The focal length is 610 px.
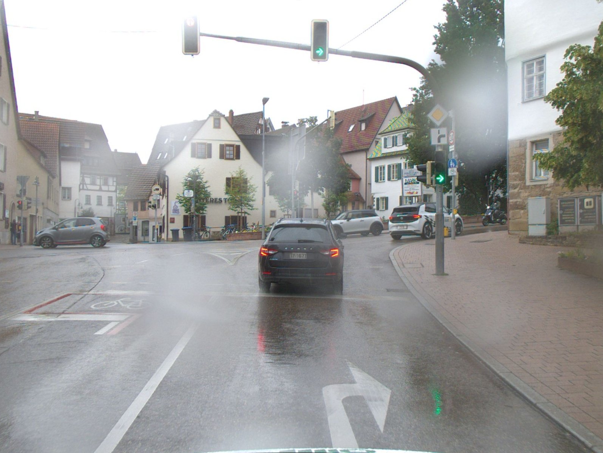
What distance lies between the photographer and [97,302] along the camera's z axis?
1090 cm

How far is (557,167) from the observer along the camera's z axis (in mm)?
15076

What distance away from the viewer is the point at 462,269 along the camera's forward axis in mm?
15951

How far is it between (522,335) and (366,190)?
68392mm

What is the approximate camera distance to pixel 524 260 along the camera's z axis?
686 inches

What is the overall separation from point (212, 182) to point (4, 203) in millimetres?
17728

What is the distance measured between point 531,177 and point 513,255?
6140 millimetres

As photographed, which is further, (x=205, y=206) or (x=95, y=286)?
(x=205, y=206)

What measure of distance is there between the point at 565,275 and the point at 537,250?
606cm

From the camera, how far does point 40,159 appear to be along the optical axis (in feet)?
187

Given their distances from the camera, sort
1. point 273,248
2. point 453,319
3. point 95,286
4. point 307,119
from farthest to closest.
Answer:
point 307,119, point 95,286, point 273,248, point 453,319

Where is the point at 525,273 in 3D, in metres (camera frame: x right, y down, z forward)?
(5.66, 1.12, 15.40)

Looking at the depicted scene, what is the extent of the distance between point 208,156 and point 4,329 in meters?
46.7

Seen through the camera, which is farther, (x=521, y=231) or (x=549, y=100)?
(x=521, y=231)

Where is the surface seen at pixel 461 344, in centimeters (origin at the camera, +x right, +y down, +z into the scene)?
(211, 149, 810)

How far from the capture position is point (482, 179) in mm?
47408

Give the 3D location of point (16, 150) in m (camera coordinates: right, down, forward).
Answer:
(-21.14, -5.33, 44.83)

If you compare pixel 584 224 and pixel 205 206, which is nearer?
pixel 584 224

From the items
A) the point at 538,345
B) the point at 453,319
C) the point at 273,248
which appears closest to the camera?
the point at 538,345

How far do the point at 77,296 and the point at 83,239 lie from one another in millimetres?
19971

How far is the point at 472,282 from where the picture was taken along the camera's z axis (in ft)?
45.7

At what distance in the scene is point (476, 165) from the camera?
154 ft

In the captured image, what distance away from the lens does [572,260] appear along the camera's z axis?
14.7m
